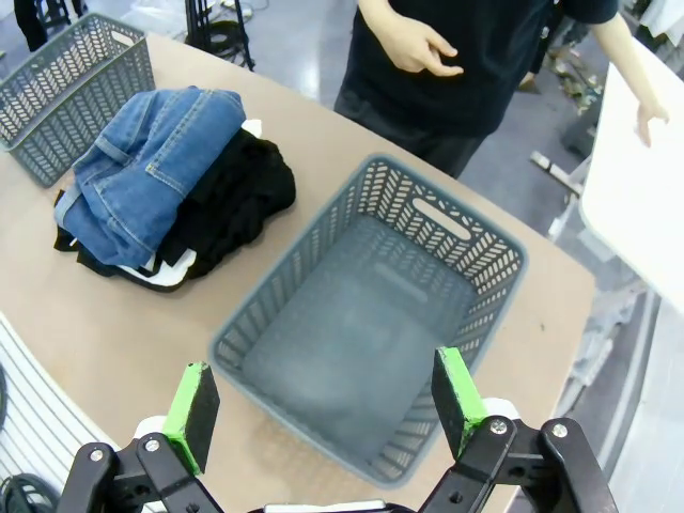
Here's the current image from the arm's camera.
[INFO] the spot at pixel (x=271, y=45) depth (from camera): 1912 mm.
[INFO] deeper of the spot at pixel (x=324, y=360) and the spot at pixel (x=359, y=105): The spot at pixel (x=359, y=105).
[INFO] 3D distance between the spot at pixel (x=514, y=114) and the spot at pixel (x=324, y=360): 2028 mm.
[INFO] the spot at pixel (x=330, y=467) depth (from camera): 421 mm.
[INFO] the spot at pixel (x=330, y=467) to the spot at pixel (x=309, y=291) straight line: 222 mm.
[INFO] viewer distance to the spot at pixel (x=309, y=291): 495 mm.
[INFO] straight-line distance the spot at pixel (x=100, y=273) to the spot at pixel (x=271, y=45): 1909 mm.
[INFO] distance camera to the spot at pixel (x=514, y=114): 1938 mm.
